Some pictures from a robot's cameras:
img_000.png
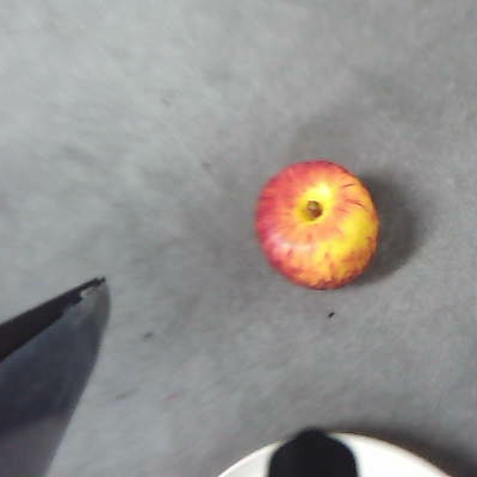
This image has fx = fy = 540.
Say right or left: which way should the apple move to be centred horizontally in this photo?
left
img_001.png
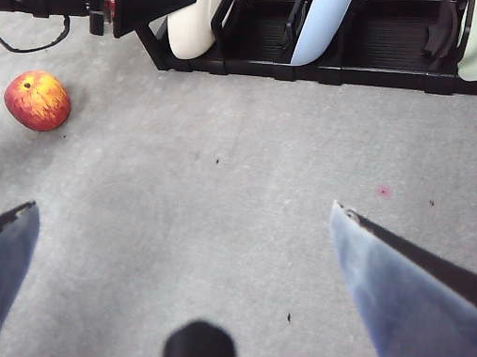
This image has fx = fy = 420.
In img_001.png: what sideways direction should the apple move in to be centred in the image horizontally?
right
